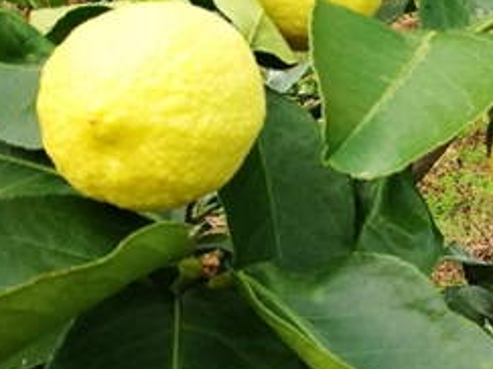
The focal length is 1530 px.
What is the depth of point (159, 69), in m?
0.439
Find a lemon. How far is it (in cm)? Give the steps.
Location: (151, 106)
Opposite edges: (41, 134), (258, 76)
Span in the image = √((258 - 41)² + (134 - 76)²) = 225 px
Actual span ≈ 6.5 cm
Distance = focal length × actual span / span in the image = 1530 × 6.5 / 225 = 44.2 cm
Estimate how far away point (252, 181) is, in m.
0.489
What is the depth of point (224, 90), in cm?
44.5
